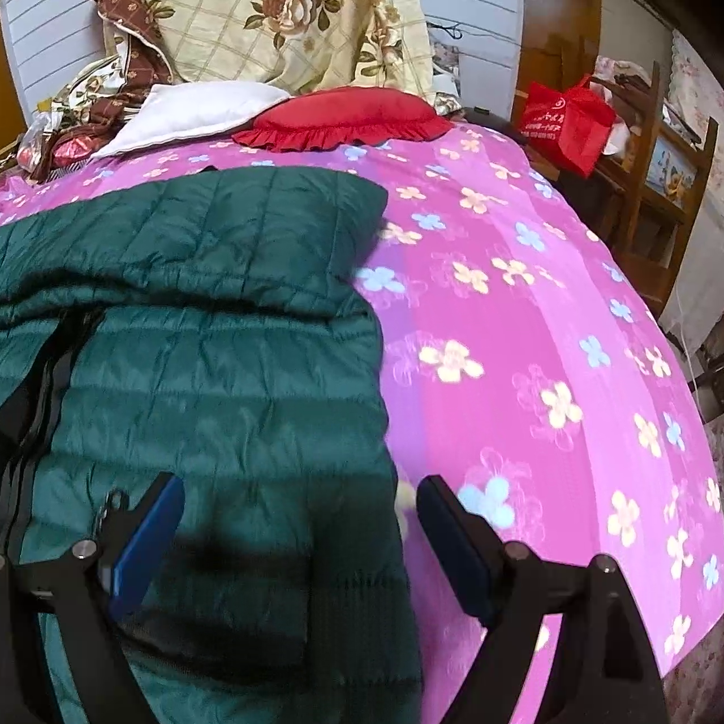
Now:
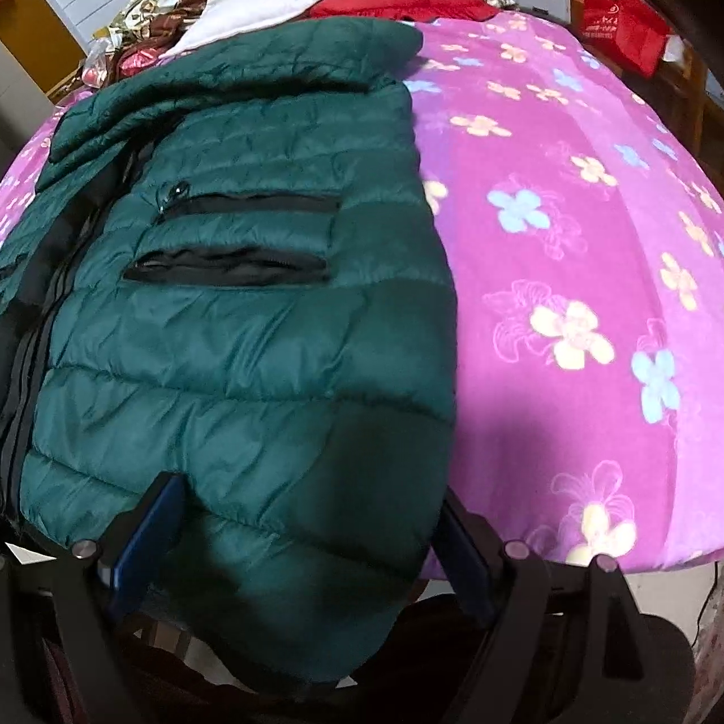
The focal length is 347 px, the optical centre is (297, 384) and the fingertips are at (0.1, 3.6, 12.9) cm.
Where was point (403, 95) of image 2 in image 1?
[376, 338]
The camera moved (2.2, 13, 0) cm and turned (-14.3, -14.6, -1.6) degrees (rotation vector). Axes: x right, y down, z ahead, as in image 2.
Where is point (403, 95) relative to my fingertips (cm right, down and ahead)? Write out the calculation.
Match in image 1: (376, 338)
Lens distortion: too large to triangulate
Estimated depth ≈ 17.3 cm
Right of the camera ≈ 7.5 cm
Down from the camera ≈ -20.5 cm
Offset = (right, down, depth) - fingertips = (7.5, -20.5, 17.3) - (0.1, 3.6, 12.9) = (7.4, -24.1, 4.4) cm
Is that point where the fingertips would close? no
